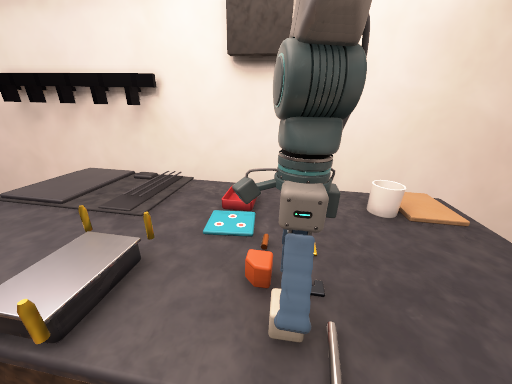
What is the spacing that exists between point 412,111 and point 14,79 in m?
1.966

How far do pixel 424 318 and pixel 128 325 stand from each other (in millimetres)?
462

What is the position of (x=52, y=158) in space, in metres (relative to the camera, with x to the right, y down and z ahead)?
(-1.260, -0.207, 1.290)

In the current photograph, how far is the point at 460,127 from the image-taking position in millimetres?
893

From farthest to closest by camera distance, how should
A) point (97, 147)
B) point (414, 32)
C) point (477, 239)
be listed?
point (97, 147) > point (414, 32) > point (477, 239)

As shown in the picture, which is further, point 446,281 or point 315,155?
point 446,281

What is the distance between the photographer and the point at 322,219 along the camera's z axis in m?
0.211

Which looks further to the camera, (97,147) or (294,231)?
(97,147)

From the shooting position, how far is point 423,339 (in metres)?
0.303

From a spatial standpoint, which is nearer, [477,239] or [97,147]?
[477,239]

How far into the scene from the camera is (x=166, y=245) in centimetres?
49.1

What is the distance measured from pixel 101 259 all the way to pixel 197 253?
6.85 inches

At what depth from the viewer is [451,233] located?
0.569 metres

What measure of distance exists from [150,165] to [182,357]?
1120 mm

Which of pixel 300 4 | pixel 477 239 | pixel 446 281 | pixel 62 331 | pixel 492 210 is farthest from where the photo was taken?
pixel 492 210

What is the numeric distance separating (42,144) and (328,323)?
1.764 metres

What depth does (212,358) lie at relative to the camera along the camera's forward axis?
0.274 m

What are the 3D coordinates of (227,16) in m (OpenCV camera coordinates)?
(-0.113, -0.697, 0.827)

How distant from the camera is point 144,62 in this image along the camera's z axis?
3.272 feet

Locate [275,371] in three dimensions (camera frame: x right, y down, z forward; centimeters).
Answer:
(2.5, 22.6, 26.2)

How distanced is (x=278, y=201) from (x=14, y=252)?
67.6 centimetres

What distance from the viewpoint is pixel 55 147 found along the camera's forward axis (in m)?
1.257

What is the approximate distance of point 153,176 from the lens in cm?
89.7
